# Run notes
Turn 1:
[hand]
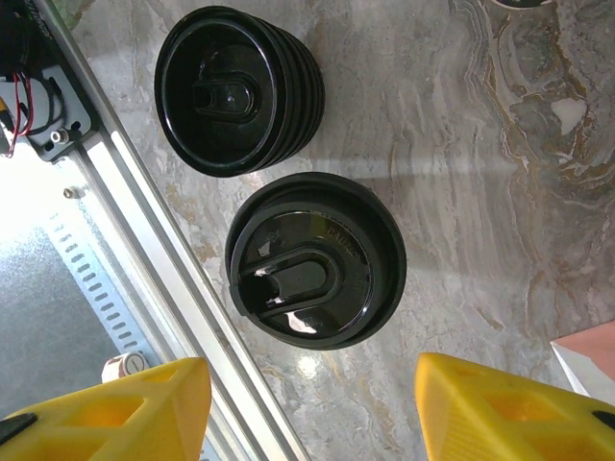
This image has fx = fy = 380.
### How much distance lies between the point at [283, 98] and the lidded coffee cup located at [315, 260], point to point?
3.5in.

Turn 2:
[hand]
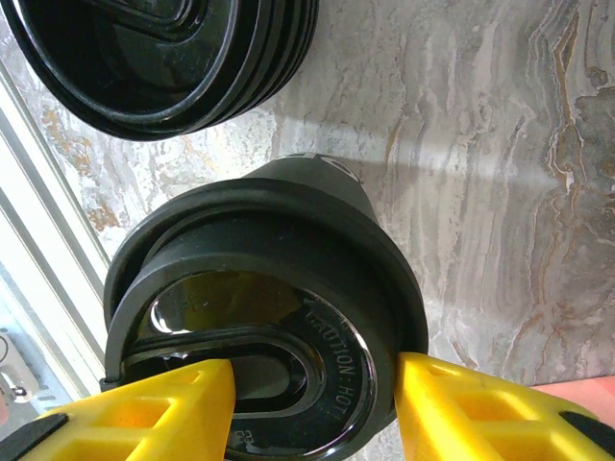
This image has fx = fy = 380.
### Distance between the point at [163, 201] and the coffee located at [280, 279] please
6.2in.

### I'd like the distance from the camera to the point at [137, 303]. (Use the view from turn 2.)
3.3in.

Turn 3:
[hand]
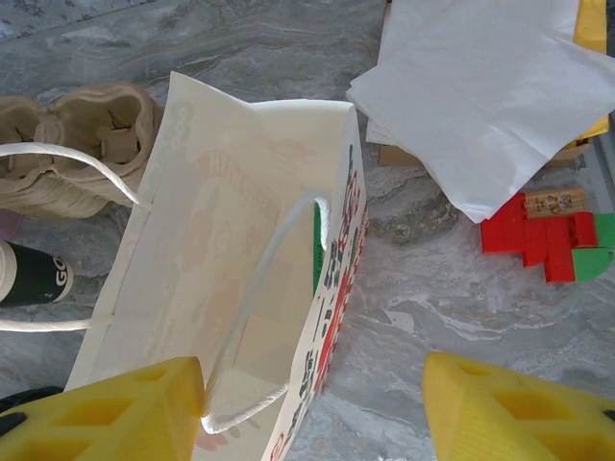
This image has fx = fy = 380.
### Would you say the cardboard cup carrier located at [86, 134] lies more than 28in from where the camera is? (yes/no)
No.

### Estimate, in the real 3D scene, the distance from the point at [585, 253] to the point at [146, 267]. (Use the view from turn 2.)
8.2in.

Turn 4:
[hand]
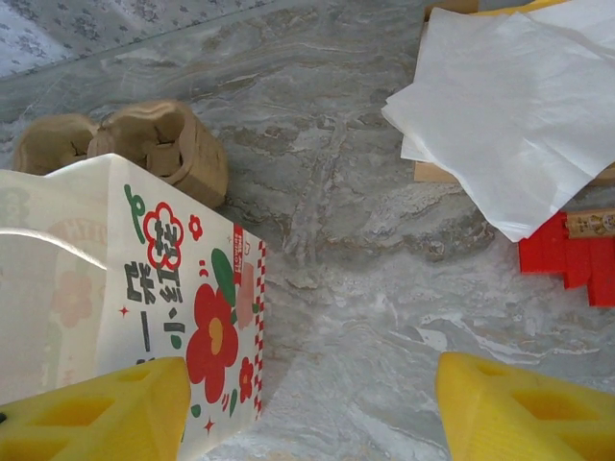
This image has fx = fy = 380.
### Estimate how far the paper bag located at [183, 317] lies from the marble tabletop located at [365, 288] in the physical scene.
8.8in.

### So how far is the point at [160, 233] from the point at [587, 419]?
10.1in.

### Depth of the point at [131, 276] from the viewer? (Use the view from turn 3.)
7.7in.

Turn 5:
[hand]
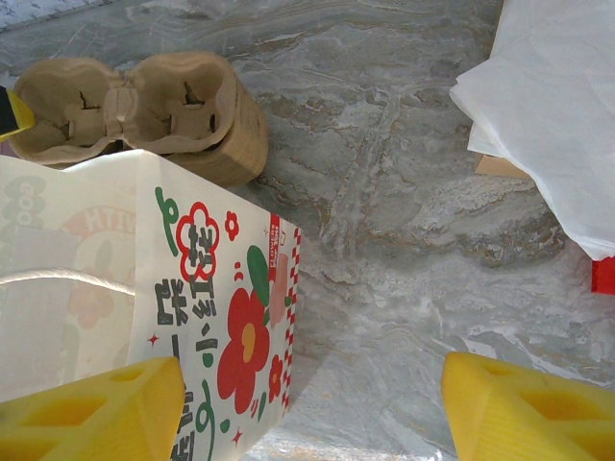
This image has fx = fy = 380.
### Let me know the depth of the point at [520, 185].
15.1in.

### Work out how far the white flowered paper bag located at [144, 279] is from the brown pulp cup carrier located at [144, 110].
9.3in.

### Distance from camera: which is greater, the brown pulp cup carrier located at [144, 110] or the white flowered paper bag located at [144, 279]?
The brown pulp cup carrier.

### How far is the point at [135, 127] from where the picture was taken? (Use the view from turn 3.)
16.4in.

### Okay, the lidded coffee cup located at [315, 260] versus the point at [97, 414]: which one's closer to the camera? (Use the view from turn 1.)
The point at [97, 414].

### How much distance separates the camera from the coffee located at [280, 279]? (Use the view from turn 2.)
3.0in.

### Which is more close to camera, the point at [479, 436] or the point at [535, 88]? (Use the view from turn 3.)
The point at [479, 436].

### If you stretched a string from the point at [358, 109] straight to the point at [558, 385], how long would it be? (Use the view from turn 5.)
16.3in.

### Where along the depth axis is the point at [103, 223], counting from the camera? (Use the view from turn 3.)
20.1in.

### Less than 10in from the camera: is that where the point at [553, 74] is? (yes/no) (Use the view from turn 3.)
No.

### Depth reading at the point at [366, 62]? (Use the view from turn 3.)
19.2in.

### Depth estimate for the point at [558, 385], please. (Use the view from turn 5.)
2.8in.

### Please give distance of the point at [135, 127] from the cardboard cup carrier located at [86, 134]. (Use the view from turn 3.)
1.9in.

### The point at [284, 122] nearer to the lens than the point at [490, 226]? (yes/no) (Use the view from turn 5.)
No.

